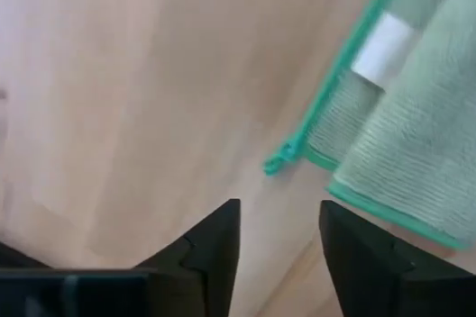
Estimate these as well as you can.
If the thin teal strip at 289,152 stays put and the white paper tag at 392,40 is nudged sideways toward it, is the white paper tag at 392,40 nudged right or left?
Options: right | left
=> left
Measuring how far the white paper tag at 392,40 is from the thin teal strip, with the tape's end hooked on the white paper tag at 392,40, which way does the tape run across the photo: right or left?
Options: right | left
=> left
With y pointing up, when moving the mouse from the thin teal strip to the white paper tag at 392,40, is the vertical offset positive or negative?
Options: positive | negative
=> positive
